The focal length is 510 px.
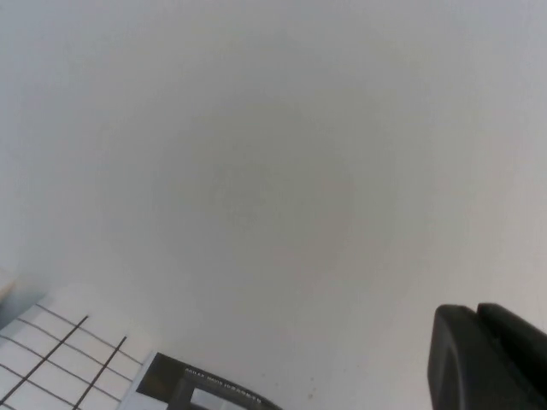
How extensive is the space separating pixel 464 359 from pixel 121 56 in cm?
49.7

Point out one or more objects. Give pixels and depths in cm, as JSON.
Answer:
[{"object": "book", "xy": [201, 392], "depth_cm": 55.7}]

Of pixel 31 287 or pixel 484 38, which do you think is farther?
pixel 31 287

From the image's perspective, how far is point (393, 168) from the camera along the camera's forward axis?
0.54 m

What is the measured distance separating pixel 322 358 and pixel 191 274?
18.0 centimetres

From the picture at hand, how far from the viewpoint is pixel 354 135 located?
0.53 meters

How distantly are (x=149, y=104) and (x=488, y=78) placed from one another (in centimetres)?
33.5

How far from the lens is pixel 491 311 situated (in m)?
0.11

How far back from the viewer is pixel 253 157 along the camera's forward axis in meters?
0.54

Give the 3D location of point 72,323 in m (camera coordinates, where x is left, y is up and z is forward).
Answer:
(0.217, -0.122, 0.571)

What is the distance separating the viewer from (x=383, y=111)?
1.698 feet

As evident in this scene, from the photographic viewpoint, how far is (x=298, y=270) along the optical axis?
22.65 inches

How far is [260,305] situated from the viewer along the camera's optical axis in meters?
0.59

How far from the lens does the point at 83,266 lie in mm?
585

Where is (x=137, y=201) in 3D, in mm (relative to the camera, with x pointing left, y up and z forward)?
(145, 12, 563)

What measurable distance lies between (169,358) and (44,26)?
37.9 centimetres
